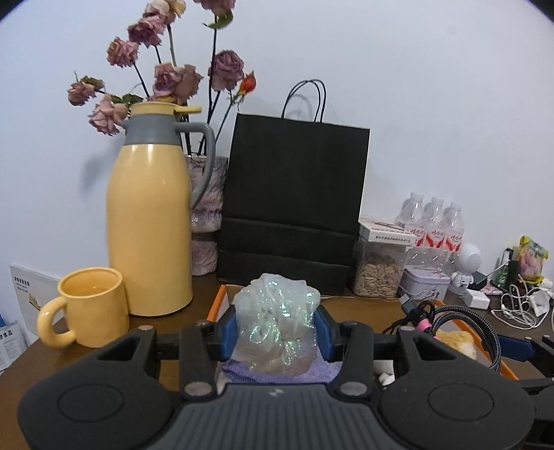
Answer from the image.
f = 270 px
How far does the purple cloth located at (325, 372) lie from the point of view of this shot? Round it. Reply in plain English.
The range from the camera to the purple cloth located at (325, 372) is 9 in.

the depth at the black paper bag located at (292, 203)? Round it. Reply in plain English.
The estimated depth of the black paper bag located at (292, 203) from the camera is 19 in.

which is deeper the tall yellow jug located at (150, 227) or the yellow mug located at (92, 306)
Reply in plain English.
As for the tall yellow jug located at (150, 227) and the yellow mug located at (92, 306), the farther away is the tall yellow jug.

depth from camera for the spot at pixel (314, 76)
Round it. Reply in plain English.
The distance between the lens and the spot at pixel (314, 76) is 21 in.

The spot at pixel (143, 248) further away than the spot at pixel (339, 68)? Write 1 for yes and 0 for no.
0

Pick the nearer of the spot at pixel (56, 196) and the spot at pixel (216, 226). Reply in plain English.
Of the spot at pixel (56, 196) and the spot at pixel (216, 226), the lower depth value goes to the spot at pixel (216, 226).

